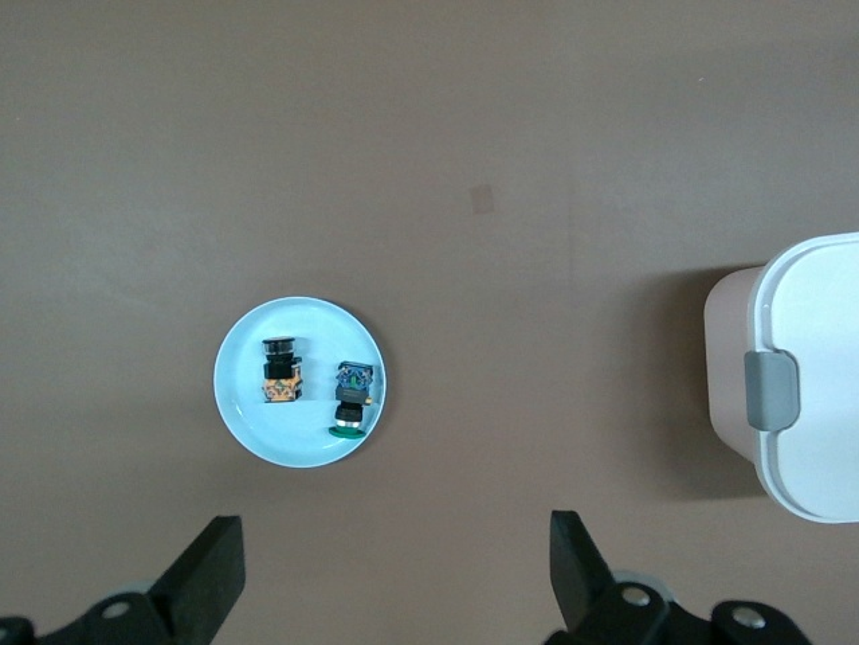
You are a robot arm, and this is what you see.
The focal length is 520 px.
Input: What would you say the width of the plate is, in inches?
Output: 7.3in
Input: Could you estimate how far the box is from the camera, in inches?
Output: 16.2in
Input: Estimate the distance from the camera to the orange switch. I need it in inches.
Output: 21.3in
